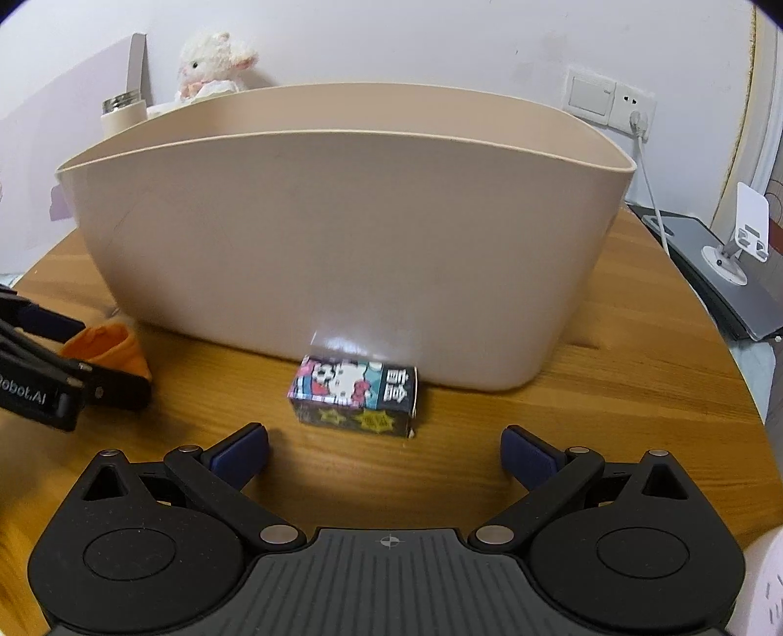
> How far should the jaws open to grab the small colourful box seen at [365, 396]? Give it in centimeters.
3.0cm.
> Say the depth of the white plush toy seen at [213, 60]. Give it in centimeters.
38.6cm.
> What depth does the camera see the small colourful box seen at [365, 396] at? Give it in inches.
5.6in.
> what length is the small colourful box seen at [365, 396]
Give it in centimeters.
5.1cm.
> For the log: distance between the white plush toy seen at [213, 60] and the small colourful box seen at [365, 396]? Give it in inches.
22.8in.
